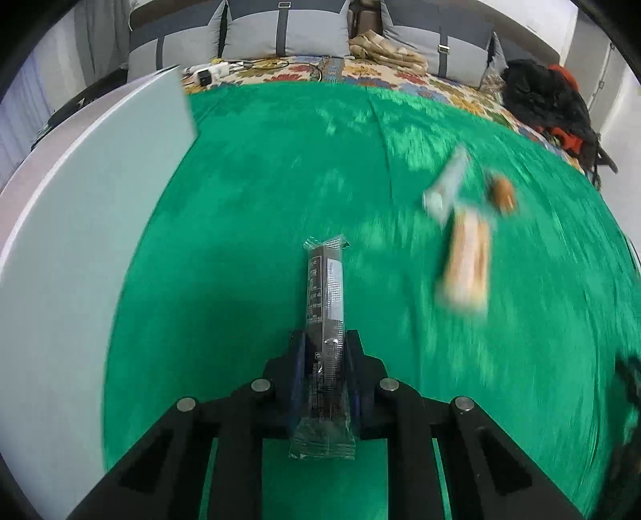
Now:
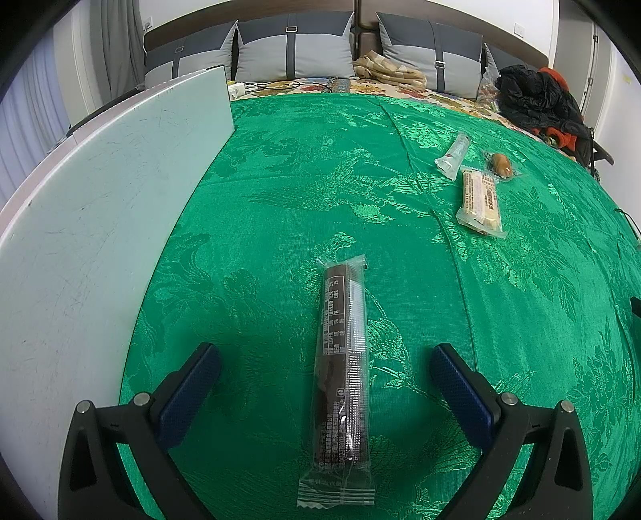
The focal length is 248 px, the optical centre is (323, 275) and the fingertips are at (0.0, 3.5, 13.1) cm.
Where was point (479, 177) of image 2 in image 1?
[474, 226]
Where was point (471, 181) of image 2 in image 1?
[463, 232]
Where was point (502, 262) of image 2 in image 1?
[477, 355]
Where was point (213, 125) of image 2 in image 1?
[170, 139]
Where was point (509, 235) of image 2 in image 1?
[496, 305]
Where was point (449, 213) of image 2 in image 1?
[427, 280]
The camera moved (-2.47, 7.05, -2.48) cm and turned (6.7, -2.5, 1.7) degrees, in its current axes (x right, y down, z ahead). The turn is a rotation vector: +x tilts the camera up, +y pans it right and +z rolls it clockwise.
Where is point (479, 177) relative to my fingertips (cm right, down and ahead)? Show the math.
Same point in image 1: (474, 226)
Lens distortion: too large to triangulate
Estimated depth ~ 19.0 cm
Right of the camera ~ 15.1 cm
Down from the camera ~ -9.5 cm
From the fingertips = (right, down, depth) - fingertips = (15.1, -9.5, 19.0) - (0.0, 3.5, 13.1) = (15.1, -13.0, 5.9) cm
Between the fingers? no
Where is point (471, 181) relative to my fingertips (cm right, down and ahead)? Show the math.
Same point in image 1: (463, 232)
Lens distortion: too large to triangulate
Estimated depth ~ 18.4 cm
Right of the camera ~ 13.5 cm
Down from the camera ~ -8.6 cm
From the fingertips = (right, down, depth) - fingertips = (13.5, -8.6, 18.4) - (0.0, 3.5, 13.1) = (13.5, -12.1, 5.3) cm
Between the fingers? no
